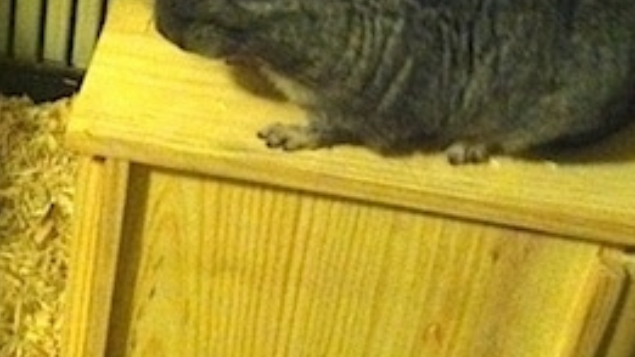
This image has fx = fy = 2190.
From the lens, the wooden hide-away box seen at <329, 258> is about 876 mm away.
